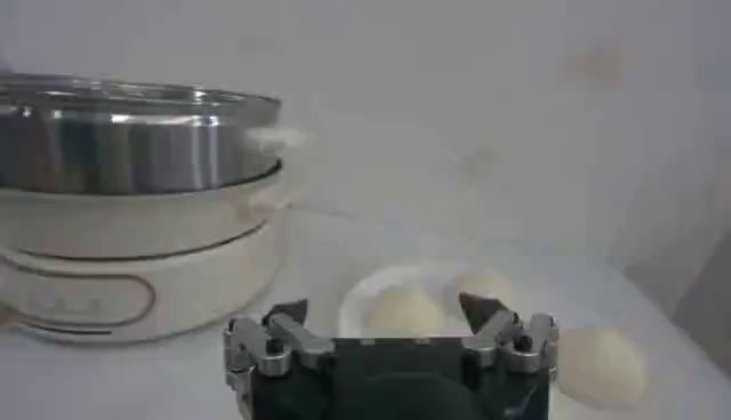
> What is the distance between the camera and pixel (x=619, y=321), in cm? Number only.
47.2
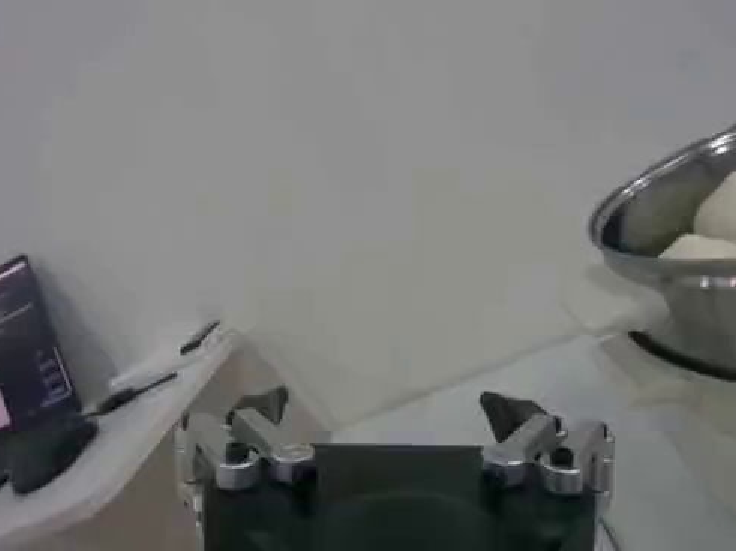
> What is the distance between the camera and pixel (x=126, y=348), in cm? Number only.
78.0
